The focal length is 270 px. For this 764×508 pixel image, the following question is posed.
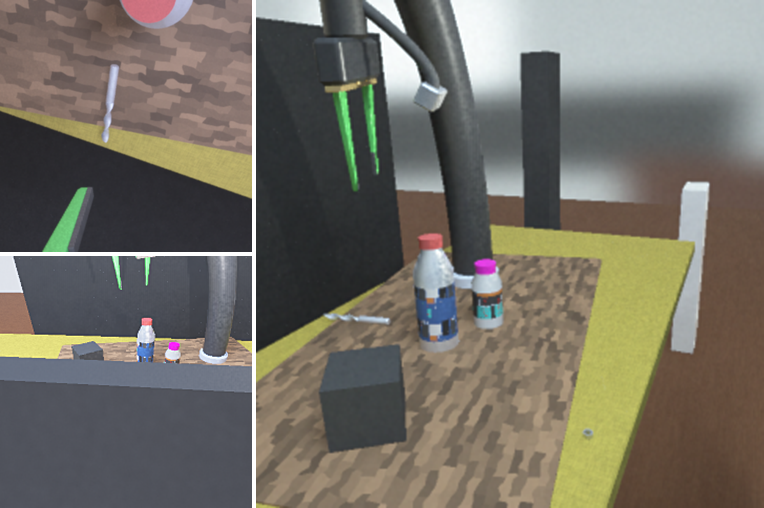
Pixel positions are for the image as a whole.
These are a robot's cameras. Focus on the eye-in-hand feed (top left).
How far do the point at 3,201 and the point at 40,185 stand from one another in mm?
86

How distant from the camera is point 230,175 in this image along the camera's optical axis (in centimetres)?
37.7

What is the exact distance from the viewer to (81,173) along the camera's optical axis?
74.1 centimetres

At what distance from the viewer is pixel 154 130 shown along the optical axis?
14.17 inches

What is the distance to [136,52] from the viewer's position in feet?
1.02

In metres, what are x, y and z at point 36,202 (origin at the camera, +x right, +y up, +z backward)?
(-0.196, -0.169, -0.631)

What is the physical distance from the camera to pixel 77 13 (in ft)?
1.00

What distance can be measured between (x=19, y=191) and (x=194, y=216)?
44.0cm

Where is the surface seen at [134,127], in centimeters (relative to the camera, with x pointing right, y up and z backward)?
(1.1, -0.2, -36.3)

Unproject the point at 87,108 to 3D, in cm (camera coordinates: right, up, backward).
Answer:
(-4.9, 2.3, -36.1)

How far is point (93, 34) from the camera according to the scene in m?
0.31

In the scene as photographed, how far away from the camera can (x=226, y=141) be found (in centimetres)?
34.8

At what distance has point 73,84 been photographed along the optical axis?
0.35m

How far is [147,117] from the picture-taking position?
352 millimetres
